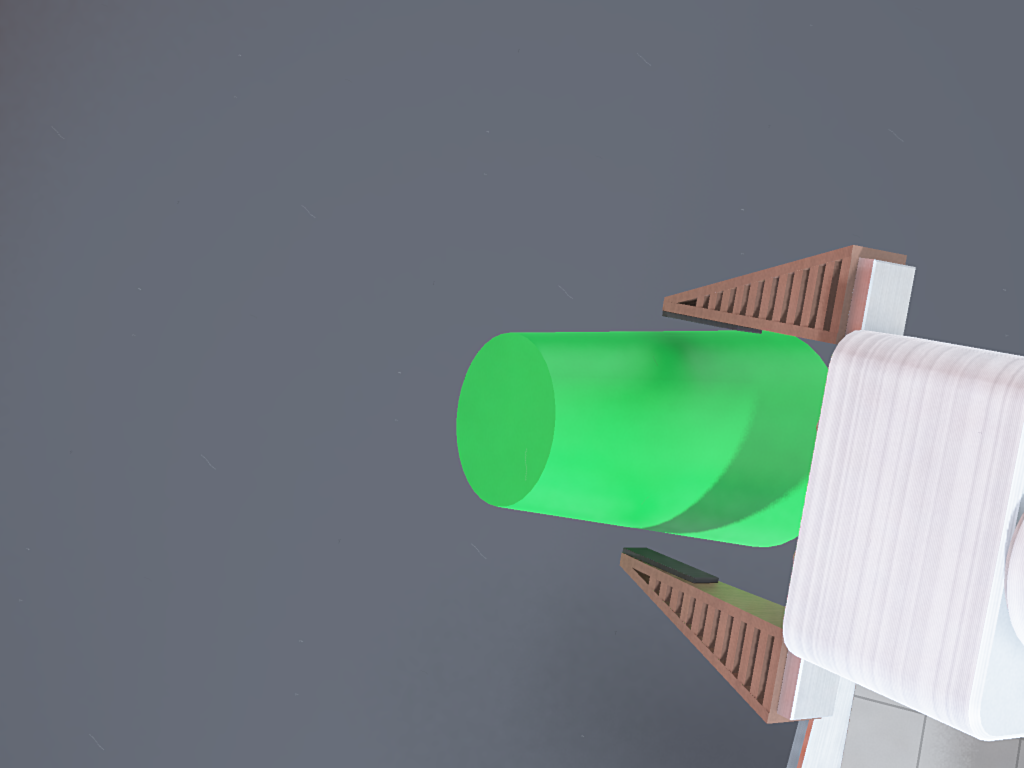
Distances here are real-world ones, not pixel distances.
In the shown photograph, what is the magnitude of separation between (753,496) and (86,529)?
1113mm

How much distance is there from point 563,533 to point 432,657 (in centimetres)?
18.3

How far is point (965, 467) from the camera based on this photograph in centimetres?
30.6

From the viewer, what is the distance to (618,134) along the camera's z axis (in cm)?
153.3

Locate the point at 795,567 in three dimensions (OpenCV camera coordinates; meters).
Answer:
(0.071, 0.046, 0.345)

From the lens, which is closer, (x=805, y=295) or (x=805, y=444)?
(x=805, y=295)

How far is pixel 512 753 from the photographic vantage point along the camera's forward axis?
1347mm

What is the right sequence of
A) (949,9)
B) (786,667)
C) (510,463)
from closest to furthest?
(786,667)
(510,463)
(949,9)

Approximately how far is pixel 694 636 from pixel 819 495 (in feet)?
0.233

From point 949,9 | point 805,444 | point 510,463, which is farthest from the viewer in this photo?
point 949,9

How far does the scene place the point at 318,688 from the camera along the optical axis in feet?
4.466

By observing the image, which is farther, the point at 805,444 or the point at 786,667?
the point at 805,444

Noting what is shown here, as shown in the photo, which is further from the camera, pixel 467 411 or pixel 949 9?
pixel 949 9

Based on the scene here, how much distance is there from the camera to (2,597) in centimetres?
138.0

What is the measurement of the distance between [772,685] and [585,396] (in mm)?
93

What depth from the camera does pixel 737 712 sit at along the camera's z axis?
1362 mm

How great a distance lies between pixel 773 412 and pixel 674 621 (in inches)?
2.78

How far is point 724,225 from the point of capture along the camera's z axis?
4.936 feet

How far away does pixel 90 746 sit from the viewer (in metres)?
1.342

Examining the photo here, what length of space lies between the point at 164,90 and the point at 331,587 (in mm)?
594

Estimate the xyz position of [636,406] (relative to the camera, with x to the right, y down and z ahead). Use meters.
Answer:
(0.036, 0.006, 0.392)

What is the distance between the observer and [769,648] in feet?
1.198

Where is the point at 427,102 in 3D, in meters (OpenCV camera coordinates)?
(-0.095, -0.316, 1.539)
